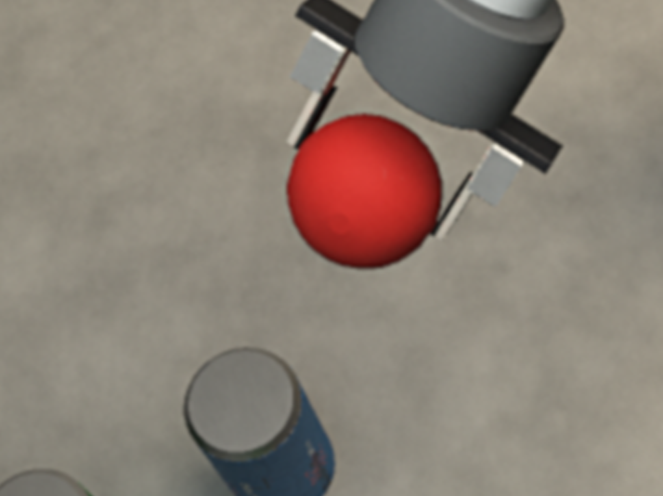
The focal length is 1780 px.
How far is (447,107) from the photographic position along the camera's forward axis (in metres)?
0.666

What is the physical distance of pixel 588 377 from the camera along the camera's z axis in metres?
1.073

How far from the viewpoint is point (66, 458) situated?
1108 mm

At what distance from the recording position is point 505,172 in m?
0.694

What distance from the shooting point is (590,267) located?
43.42 inches

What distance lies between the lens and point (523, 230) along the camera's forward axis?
1.121 m

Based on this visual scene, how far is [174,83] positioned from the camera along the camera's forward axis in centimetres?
120.9
